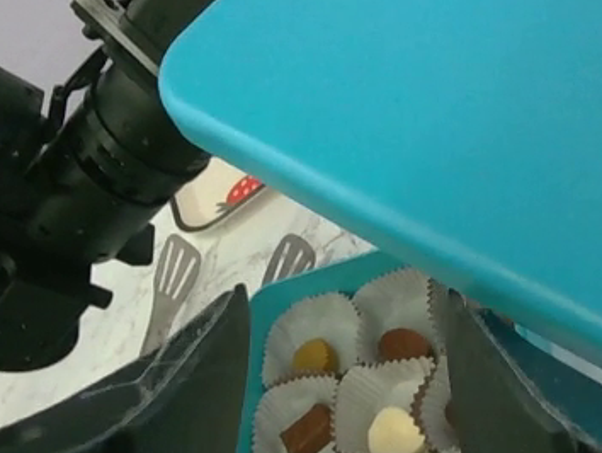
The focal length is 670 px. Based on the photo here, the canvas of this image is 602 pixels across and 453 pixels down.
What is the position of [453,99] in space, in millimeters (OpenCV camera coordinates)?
(33, -27, 140)

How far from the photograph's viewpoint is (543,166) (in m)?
0.127

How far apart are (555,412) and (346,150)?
77 millimetres

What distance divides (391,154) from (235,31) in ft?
0.194

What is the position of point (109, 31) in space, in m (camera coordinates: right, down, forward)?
(-0.064, -0.066, 0.229)

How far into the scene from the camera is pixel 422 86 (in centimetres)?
14.5

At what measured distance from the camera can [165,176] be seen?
0.945ft

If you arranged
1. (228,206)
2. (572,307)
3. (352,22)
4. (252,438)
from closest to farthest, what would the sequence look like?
(572,307) → (352,22) → (252,438) → (228,206)

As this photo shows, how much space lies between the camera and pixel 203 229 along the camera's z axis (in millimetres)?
603

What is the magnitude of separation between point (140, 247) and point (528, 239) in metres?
0.264

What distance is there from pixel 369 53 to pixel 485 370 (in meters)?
0.083

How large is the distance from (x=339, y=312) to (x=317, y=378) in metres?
0.047

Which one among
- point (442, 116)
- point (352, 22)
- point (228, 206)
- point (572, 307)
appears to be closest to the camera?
point (572, 307)

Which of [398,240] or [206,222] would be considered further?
[206,222]

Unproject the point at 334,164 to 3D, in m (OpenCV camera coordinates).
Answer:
(0.007, -0.013, 0.141)

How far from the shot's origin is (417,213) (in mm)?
130

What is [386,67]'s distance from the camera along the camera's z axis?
150 mm

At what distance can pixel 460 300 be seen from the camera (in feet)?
0.434

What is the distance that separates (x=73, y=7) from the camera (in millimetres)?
232

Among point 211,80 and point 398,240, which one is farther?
point 211,80

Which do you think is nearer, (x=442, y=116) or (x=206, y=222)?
(x=442, y=116)

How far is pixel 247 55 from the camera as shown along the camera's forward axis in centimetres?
16.5

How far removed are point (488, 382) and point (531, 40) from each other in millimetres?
81
